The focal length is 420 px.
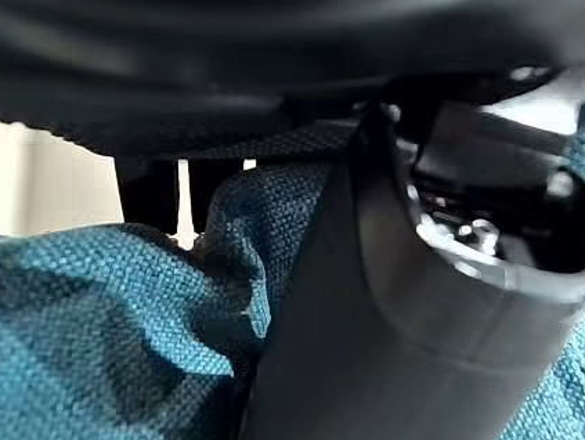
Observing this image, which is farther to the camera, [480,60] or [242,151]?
[242,151]

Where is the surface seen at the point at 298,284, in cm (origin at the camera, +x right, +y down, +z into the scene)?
(0.1, 1.3, 8.5)

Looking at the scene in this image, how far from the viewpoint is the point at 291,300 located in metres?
0.086

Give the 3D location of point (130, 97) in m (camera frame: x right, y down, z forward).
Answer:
(-0.024, -0.018, 0.061)

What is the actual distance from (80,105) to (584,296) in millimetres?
82

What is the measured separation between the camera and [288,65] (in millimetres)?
60

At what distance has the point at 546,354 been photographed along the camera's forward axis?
0.070 metres

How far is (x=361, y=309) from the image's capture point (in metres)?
0.072

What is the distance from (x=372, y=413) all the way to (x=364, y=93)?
0.181ft

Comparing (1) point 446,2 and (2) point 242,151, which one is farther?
(2) point 242,151

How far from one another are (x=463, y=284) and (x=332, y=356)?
0.028 metres

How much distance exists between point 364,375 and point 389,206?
0.030 m

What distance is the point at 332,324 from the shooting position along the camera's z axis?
77 mm

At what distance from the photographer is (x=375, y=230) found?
6.9 centimetres

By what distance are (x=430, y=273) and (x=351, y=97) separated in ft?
0.101

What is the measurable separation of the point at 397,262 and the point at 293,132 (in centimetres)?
3.5

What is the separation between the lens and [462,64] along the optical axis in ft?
0.203

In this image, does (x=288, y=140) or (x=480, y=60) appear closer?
(x=480, y=60)

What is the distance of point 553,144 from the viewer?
6.8 centimetres

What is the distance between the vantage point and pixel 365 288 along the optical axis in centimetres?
7.1

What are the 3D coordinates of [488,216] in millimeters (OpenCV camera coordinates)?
(34, -1, 75)
